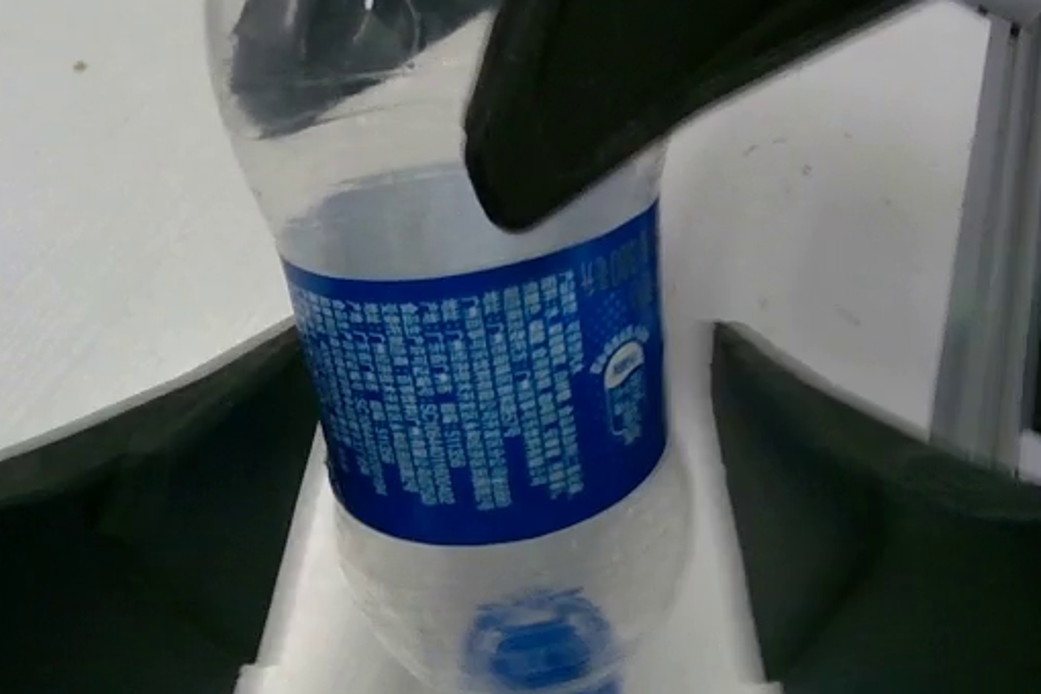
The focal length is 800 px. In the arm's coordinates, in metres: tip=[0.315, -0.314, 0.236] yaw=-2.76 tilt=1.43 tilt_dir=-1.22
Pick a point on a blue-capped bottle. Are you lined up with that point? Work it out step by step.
Blue-capped bottle: at (486, 364)
Going straight down, the gripper lands at: (513, 338)
Gap right in the image ≈ -0.010 m
Gap up in the image ≈ -0.019 m
Image right, in the arm's axes = (cos(yaw), sin(yaw)) = (cos(-2.76), sin(-2.76)) = (-0.928, -0.372)
Image up, in the arm's axes = (-sin(yaw), cos(yaw)) = (0.372, -0.928)
Move = gap right × image right + gap up × image up = -0.010 × (-0.928, -0.372) + (-0.019) × (0.372, -0.928) = (0.002, 0.021) m
New position = tip + move = (0.315, -0.314) + (0.002, 0.021) = (0.317, -0.293) m
Distance to move = √(0.002² + 0.021²) = 0.021 m
Lined up (within 0.02 m)? 0.021 ≥ 0.02, so no
